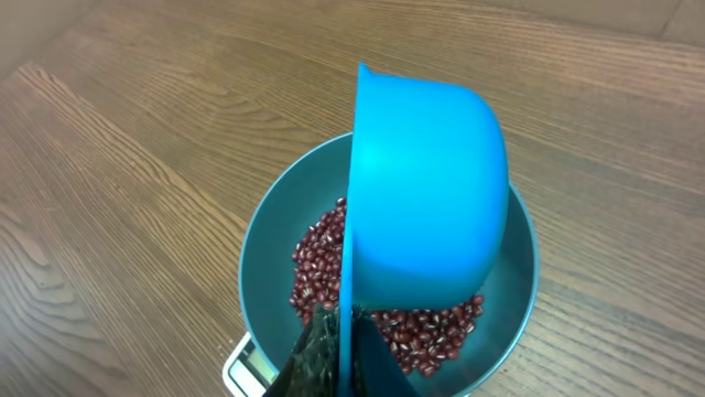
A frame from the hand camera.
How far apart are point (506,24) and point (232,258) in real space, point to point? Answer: About 38.8 cm.
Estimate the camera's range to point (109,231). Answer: Roughly 39.9 cm from the viewpoint.
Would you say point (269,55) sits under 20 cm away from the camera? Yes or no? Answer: no
